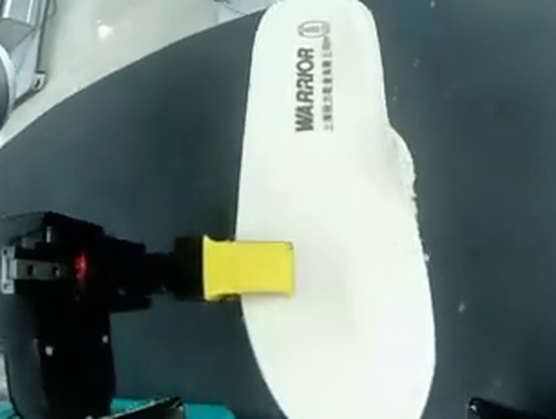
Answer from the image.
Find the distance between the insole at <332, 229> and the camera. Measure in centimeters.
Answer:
roughly 16.7 cm
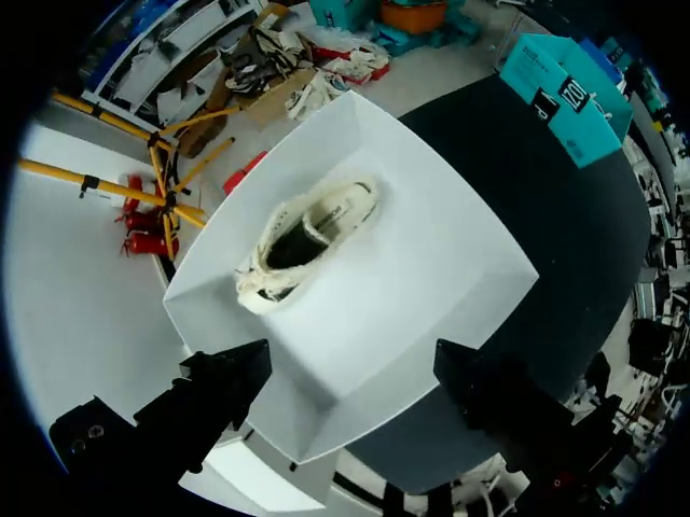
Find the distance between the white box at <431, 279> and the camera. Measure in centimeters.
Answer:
roughly 33.0 cm
